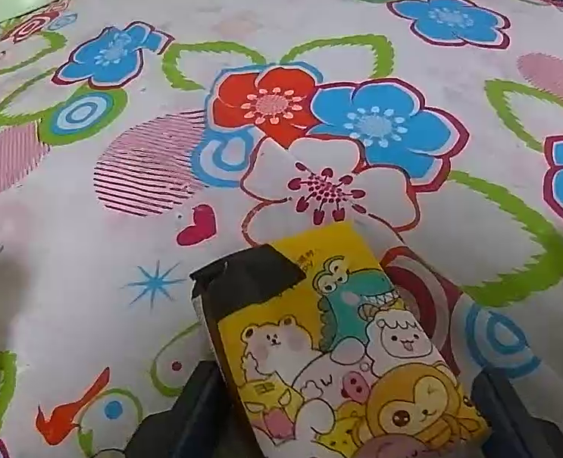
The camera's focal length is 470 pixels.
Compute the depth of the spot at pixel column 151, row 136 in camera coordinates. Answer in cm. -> 20.1 centimeters.
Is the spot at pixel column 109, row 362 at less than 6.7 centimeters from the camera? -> No.
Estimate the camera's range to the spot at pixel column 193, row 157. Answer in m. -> 0.189 meters.
